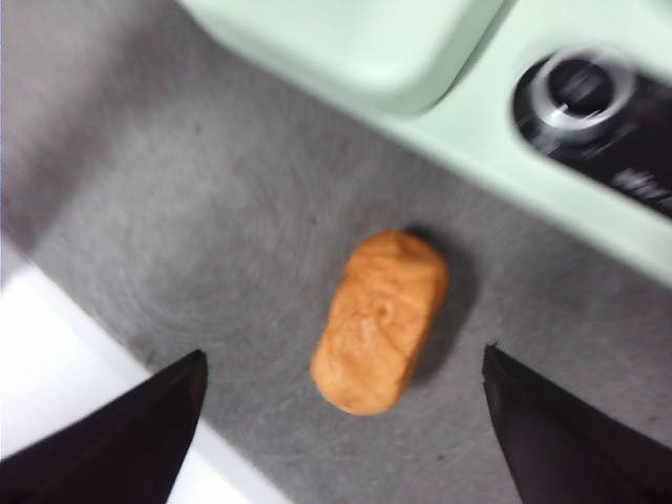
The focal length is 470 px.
For this frame, decide whether the end effector is aligned with the potato to within 5 cm. -> yes
What forward advance puts the fingertips level with the potato? -> about 9.1 cm
